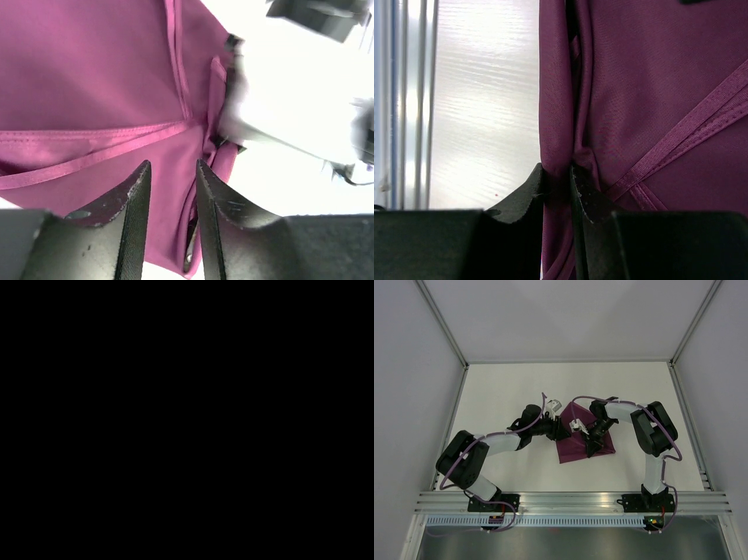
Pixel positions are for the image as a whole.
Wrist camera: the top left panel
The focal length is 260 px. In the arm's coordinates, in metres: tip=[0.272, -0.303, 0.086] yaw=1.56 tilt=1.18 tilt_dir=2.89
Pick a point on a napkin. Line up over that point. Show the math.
Napkin: pixel (78, 58)
Spot straight below the gripper: (171, 165)
Error right in the image ~ -0.046 m
Error up in the image ~ 0.091 m
Image right, in the arm's axes = (cos(yaw), sin(yaw)) = (cos(1.56), sin(1.56)) = (0.011, 1.000)
Image up, in the arm's axes = (-sin(yaw), cos(yaw)) = (-1.000, 0.011)
Move = error right * image right + error up * image up = -0.046 * (0.011, 1.000) + 0.091 * (-1.000, 0.011) = (-0.092, -0.045) m
Goal = tip + move = (0.272, -0.303) + (-0.092, -0.045) = (0.180, -0.348) m
Length of the move = sqrt((-0.092)**2 + (-0.045)**2) = 0.102 m
Lined up before the move (within 0.02 m)? 0.102 >= 0.02, so no
